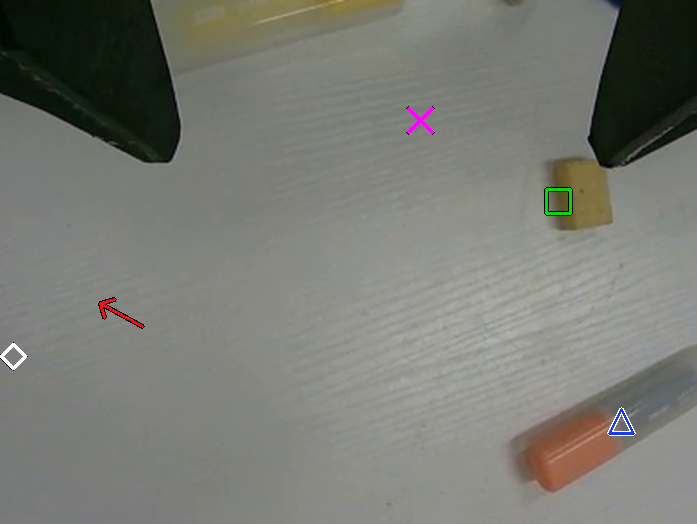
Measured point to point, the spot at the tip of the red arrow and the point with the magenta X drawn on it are 155 millimeters apart.
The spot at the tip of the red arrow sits 283 millimeters from the camera.
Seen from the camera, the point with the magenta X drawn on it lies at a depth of 314 millimeters.
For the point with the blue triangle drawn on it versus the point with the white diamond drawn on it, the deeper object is the point with the blue triangle drawn on it.
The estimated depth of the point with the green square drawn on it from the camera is 331 millimeters.
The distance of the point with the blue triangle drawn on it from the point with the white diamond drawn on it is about 266 millimeters.
